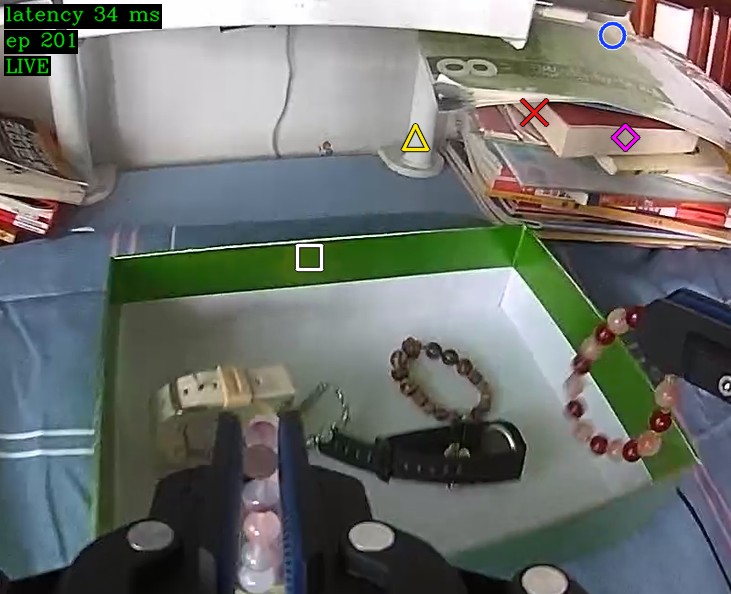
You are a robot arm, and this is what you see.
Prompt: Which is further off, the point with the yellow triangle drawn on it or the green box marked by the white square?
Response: the point with the yellow triangle drawn on it

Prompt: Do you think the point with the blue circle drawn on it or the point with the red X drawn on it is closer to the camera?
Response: the point with the red X drawn on it

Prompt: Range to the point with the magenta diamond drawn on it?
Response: 15.5 inches

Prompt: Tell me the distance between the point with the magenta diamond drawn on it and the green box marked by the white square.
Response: 10.4 inches

